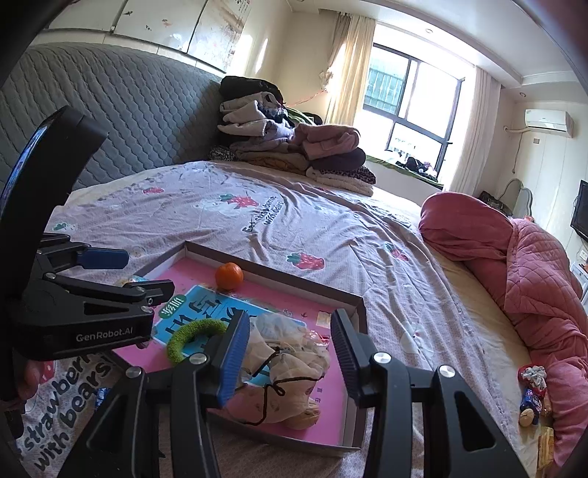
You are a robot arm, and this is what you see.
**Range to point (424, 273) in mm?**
492

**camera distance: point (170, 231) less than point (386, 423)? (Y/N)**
N

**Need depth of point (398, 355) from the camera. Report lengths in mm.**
268

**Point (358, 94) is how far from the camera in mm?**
1978

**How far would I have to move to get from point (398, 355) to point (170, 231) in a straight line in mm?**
454

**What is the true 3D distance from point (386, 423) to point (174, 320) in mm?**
259

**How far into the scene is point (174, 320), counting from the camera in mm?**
241

